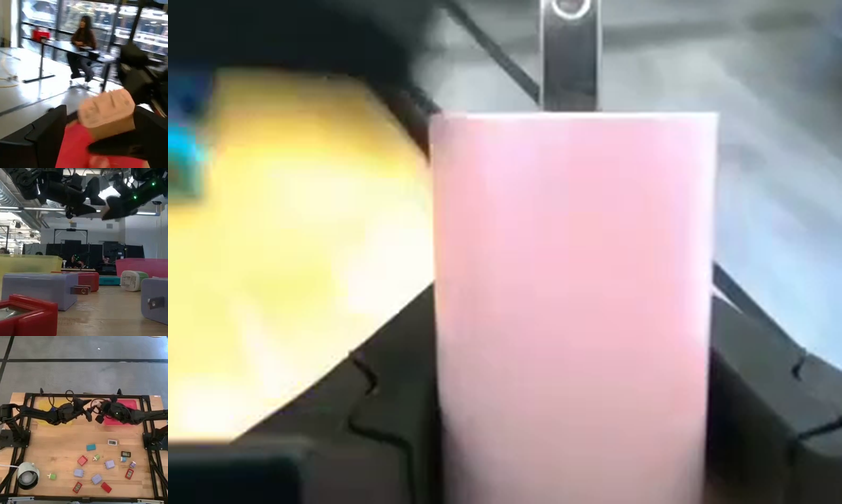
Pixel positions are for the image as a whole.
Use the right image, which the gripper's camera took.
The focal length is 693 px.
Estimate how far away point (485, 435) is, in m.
0.07
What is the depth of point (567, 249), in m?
0.06
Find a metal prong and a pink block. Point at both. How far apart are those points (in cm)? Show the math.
Metal prong: pixel (567, 18), depth ≈ 7.8 cm
Pink block: pixel (571, 314), depth ≈ 6.3 cm
Offset across the image ≈ 3.1 cm
Depth offset = 7.8 - 6.3 = 1.5 cm
Straight-line distance = √(offset across the image² + depth offset²) = √(3.1² + 1.5²) = 3.4 cm
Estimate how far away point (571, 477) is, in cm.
6.5
